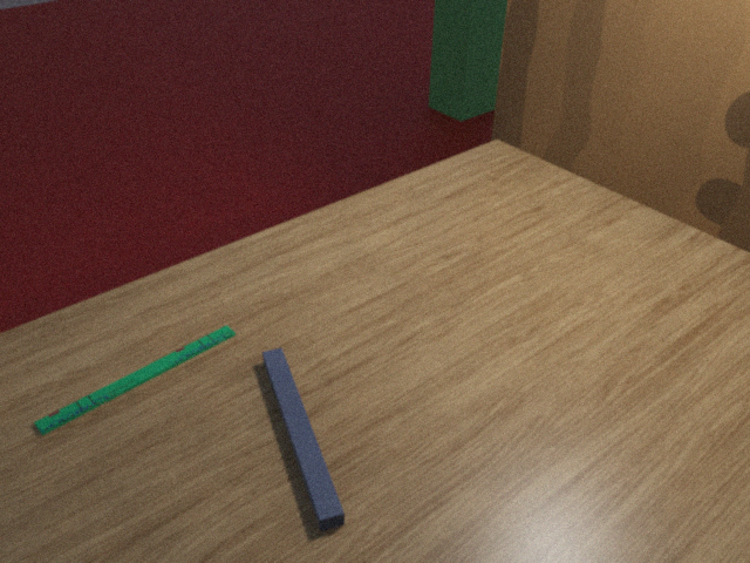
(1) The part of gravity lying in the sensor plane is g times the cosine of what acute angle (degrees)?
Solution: 36 degrees.
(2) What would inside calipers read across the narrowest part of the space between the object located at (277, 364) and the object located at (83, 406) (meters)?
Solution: 0.05m.
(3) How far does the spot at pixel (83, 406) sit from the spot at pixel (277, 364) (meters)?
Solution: 0.17m.
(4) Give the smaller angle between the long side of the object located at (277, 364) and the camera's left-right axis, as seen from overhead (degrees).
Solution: 70 degrees.
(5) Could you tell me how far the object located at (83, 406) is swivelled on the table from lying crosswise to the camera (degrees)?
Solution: 43 degrees.
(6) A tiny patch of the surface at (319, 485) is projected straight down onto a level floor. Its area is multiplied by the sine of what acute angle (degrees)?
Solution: 90 degrees.
